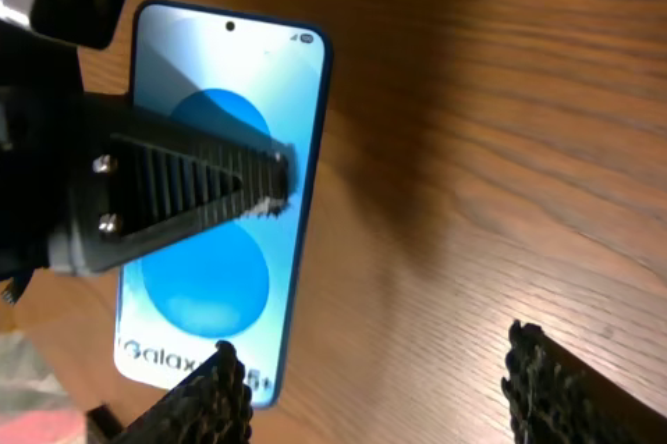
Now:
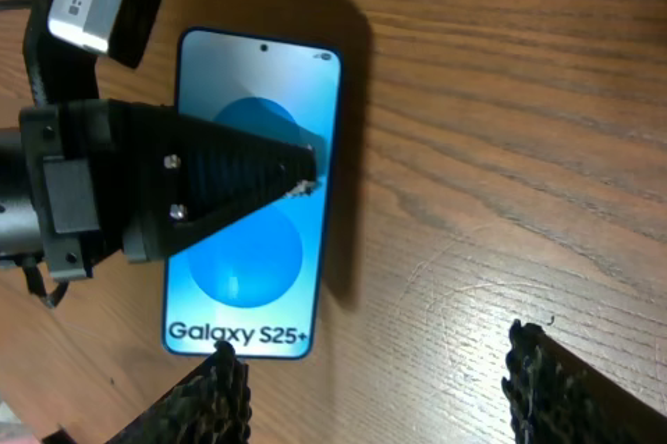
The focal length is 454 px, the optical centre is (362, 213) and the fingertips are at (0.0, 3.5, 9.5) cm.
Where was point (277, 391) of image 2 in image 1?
[315, 384]
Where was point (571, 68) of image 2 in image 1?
[646, 75]
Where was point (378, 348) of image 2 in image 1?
[422, 349]
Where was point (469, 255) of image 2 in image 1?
[524, 261]
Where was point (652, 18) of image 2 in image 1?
out of view
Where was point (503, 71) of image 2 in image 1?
[571, 76]
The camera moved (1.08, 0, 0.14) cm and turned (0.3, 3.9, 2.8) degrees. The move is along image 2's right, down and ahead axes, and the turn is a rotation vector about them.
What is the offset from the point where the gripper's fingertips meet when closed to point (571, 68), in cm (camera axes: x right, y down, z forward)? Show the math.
Match in image 1: (646, 75)
Lens distortion: small
Without the rotation = (646, 75) rotated by (-0.3, -3.9, -2.8) degrees = (598, 70)
Parallax in x = 598 − 571 = 27 px
Pixels from centre = 598 − 362 = 236 px
Depth = (focal length × move right − pixels from centre × move ahead) ÷ parallax = (454 × 1.08 − 236 × 0.14) ÷ 27 = (490.32 − 33.04) ÷ 27 = 457.28 ÷ 27 = 16.9 cm
Right of the camera = (x − centre x) × depth ÷ focal length = (571 − 362) × 16.9 ÷ 454 = 7.8 cm
Down from the camera = (y − centre y) × depth ÷ focal length = (68 − 213) × 16.9 ÷ 454 = -5.4 cm
Offset = (right, down, depth) − fingertips = (7.8, -5.4, 16.9) − (0.0, 3.5, 9.5) = (7.8, -8.9, 7.4) cm
Is that point where the fingertips would close? no
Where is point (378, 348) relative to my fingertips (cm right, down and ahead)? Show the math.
Match in image 1: (422, 349)
Lens distortion: small
Without the rotation = (422, 349) rotated by (-0.3, -3.9, -2.8) degrees = (397, 348)
Parallax in x = 397 − 378 = 19 px
Pixels from centre = 397 − 362 = 35 px
Depth = (focal length × move right − pixels from centre × move ahead) ÷ parallax = (454 × 1.08 − 35 × 0.14) ÷ 19 = (490.32 − 4.9) ÷ 19 = 485.42 ÷ 19 = 25.5 cm
Right of the camera = (x − centre x) × depth ÷ focal length = (378 − 362) × 25.5 ÷ 454 = 0.9 cm
Down from the camera = (y − centre y) × depth ÷ focal length = (348 − 213) × 25.5 ÷ 454 = 7.6 cm
Offset = (right, down, depth) − fingertips = (0.9, 7.6, 25.5) − (0.0, 3.5, 9.5) = (0.9, 4.1, 16.0) cm
Is that point where the fingertips would close? no
